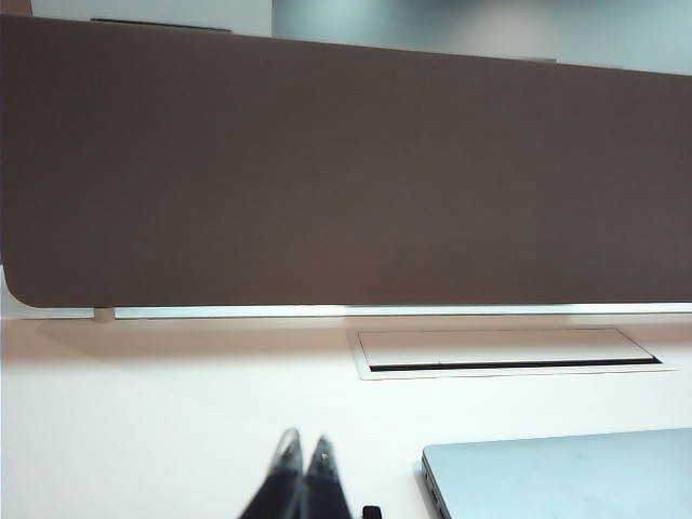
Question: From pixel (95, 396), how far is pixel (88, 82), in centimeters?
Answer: Roughly 31.8 centimeters.

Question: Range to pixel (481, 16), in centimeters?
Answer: Close to 246.5 centimeters.

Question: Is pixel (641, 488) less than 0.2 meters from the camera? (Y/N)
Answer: N

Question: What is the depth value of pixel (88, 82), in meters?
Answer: 0.508 meters.

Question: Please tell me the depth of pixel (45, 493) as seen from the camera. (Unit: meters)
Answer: It's roughly 0.369 meters from the lens.

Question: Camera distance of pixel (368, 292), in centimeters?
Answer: Around 65.8 centimeters.

